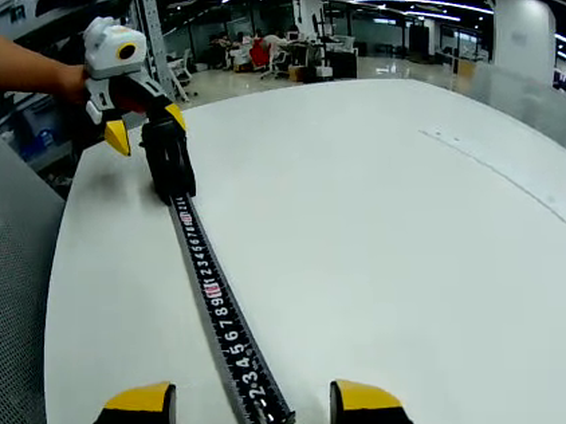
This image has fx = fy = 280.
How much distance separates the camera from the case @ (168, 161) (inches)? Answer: 11.1 inches
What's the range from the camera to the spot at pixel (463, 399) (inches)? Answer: 4.6 inches
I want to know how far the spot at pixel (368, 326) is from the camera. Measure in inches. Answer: 6.6 inches
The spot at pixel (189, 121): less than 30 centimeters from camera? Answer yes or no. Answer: no
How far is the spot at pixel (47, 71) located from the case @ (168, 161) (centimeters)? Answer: 27.6 centimeters
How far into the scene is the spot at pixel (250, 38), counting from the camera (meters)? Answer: 4.900 meters
